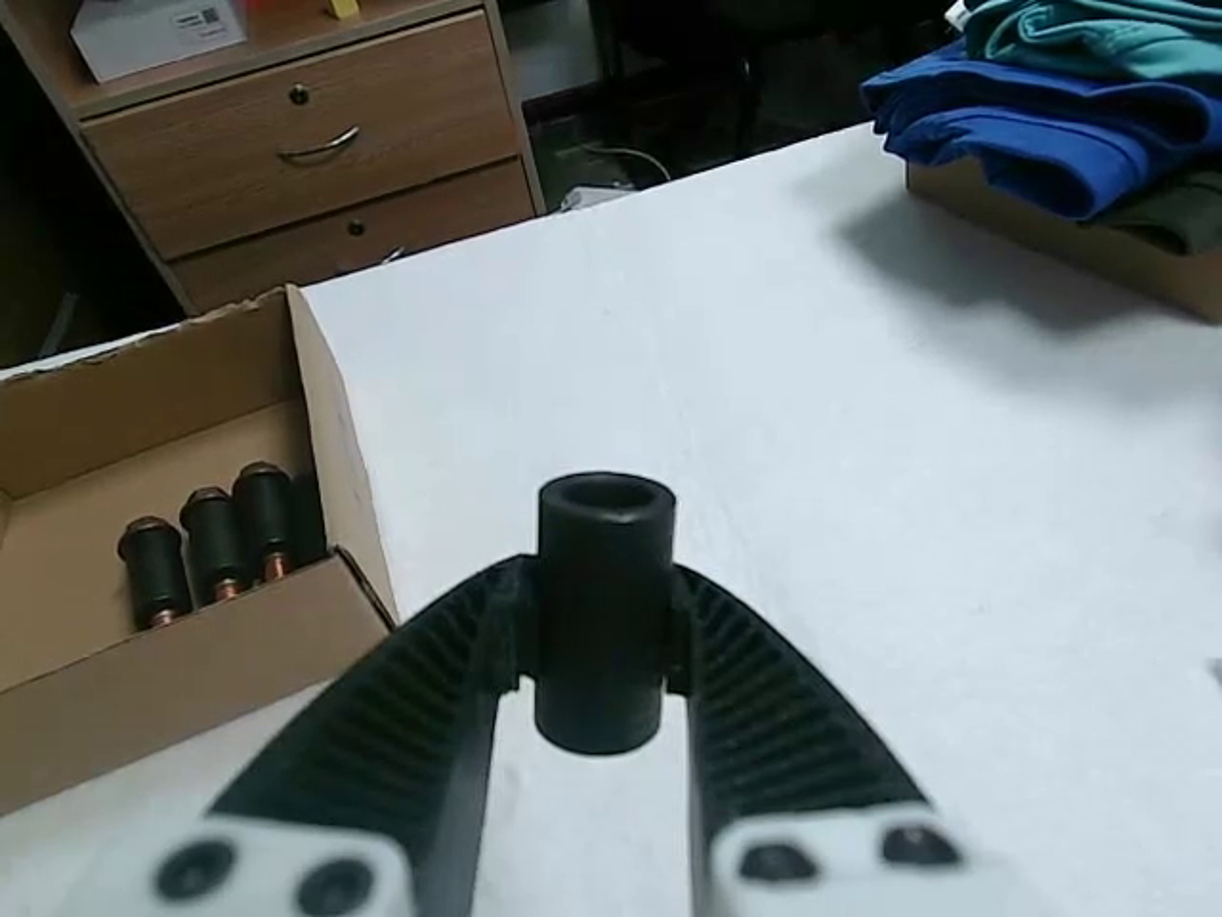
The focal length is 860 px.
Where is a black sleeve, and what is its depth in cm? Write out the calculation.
Position in the image: (606, 575)
Opposite edges: (598, 755), (610, 473)
Apparent size = sqrt((610 - 598)^2 + (755 - 473)^2) = 282 px
Physical size ≈ 4.3 cm
Depth = focal length * physical size / apparent size = 860 * 4.3 / 282 = 13.1 cm
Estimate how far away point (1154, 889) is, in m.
0.194
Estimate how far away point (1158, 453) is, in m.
0.272
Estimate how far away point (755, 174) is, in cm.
41.8
